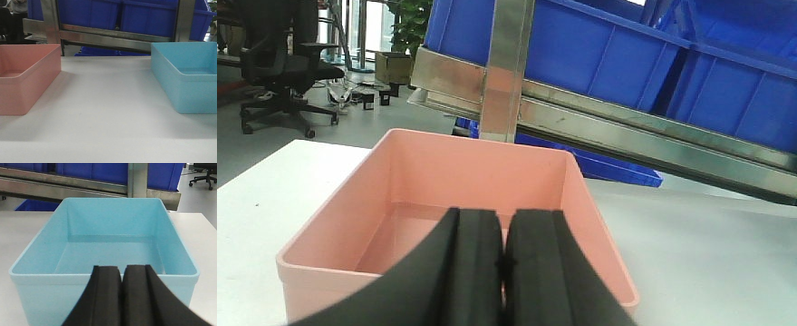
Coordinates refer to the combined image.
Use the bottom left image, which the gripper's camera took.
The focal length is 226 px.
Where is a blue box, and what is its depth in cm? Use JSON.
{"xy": [110, 238], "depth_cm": 56.2}
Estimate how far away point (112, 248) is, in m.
0.52
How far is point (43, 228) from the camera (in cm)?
39.5
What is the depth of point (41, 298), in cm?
29.6
